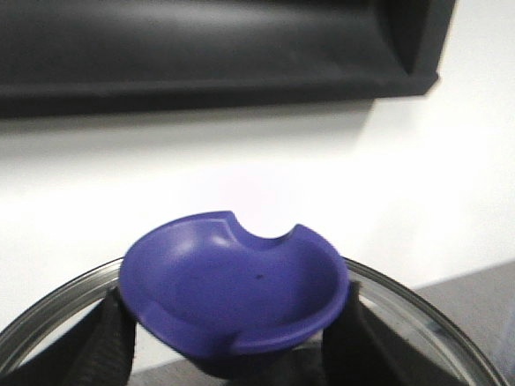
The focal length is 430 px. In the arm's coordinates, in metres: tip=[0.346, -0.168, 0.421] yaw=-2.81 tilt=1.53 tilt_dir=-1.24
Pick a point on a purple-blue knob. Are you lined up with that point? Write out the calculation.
Purple-blue knob: pixel (235, 295)
Spot straight below the gripper: (231, 317)
Gap right in the image ≈ 0.001 m
Gap up in the image ≈ 0.003 m
Image right, in the arm's axes = (cos(yaw), sin(yaw)) = (cos(-2.81), sin(-2.81)) = (-0.946, -0.326)
Image up, in the arm's axes = (-sin(yaw), cos(yaw)) = (0.326, -0.946)
Move = gap right × image right + gap up × image up = 0.001 × (-0.946, -0.326) + 0.003 × (0.326, -0.946) = (0.000, -0.003) m
New position = tip + move = (0.346, -0.168) + (0.000, -0.003) = (0.346, -0.171) m
Distance to move = √(0.000² + (-0.003)²) = 0.003 m
Lined up (within 0.02 m)? 0.003 < 0.02, so yes
